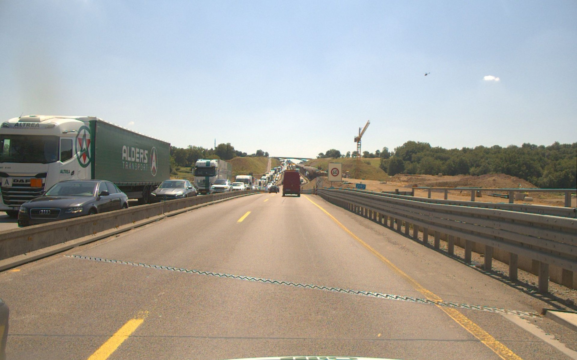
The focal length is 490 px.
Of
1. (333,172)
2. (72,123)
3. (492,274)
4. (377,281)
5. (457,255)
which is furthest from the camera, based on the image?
(333,172)

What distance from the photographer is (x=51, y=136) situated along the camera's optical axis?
17935mm

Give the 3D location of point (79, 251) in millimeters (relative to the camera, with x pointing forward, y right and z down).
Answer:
(9979, -4403, 1460)

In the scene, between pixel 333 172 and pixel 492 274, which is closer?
pixel 492 274

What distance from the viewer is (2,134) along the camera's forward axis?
17971 millimetres

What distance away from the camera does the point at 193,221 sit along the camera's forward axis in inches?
679

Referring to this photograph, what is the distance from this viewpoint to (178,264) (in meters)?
8.71

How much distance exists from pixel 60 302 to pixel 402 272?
5336 millimetres

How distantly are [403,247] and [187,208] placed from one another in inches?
519

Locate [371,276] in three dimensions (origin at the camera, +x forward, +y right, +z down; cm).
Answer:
(798, 128, 155)

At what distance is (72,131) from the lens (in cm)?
1867

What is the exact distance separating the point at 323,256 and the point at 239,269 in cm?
221

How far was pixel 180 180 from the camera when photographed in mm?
27166

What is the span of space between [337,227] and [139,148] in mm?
14970

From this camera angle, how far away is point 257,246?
11.3 metres

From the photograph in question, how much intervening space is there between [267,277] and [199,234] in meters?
5.91

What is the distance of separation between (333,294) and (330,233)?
798cm

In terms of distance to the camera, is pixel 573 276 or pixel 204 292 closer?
pixel 204 292

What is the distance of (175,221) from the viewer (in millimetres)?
16990

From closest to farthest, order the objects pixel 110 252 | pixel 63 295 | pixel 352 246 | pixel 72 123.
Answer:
pixel 63 295 → pixel 110 252 → pixel 352 246 → pixel 72 123

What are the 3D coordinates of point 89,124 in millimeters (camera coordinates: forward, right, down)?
(20312, -8544, -2087)

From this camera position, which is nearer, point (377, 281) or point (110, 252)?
point (377, 281)

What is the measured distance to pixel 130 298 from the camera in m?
6.15
